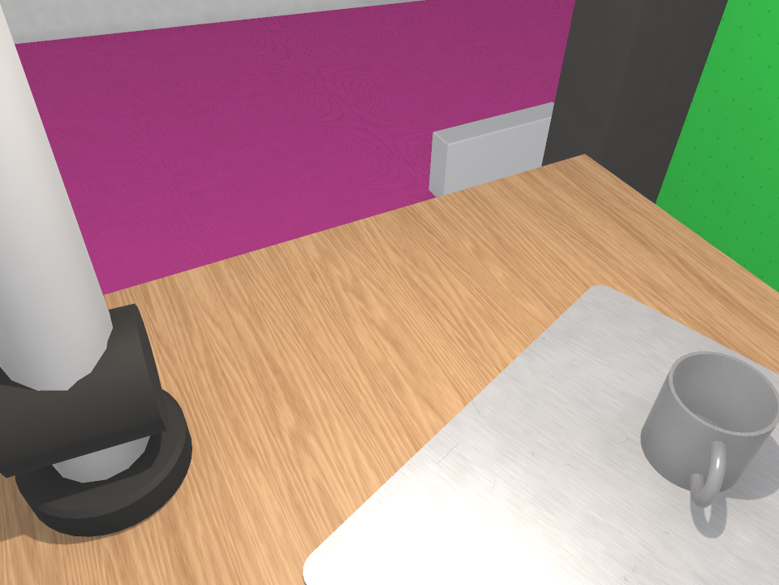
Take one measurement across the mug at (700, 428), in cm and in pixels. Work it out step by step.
Actual size ≈ 11.3 cm
Edge pixels: (666, 478), (746, 363)
Size in the image = √((746 − 666)² + (478 − 363)²) = 140 px
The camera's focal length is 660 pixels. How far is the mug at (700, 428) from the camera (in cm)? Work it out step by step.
Depth = focal length × actual size ÷ size in the image = 660 × 11.3 ÷ 140 = 53.3 cm
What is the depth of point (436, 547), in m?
0.491
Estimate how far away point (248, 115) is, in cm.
254.0
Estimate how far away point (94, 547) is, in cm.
48.8
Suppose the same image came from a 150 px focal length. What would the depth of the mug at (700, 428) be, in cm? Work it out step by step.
Depth = focal length × actual size ÷ size in the image = 150 × 11.3 ÷ 140 = 12.1 cm
